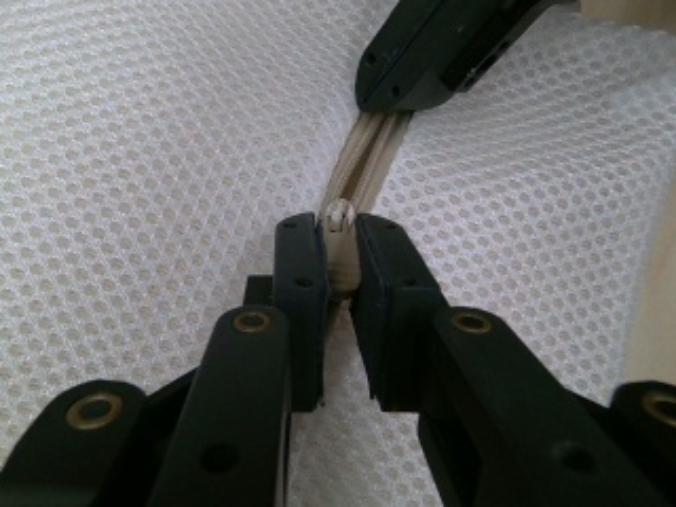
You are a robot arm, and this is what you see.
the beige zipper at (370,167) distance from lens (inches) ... 5
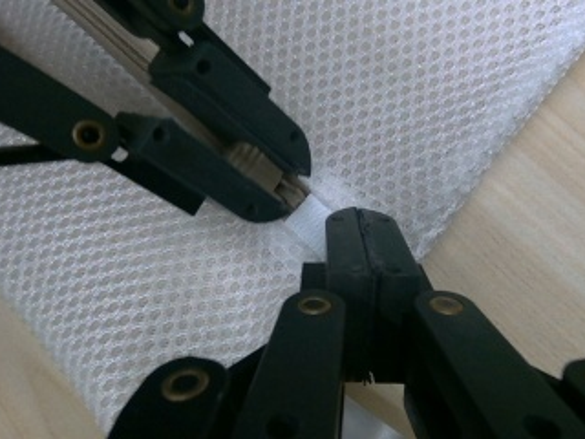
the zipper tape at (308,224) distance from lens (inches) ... 4
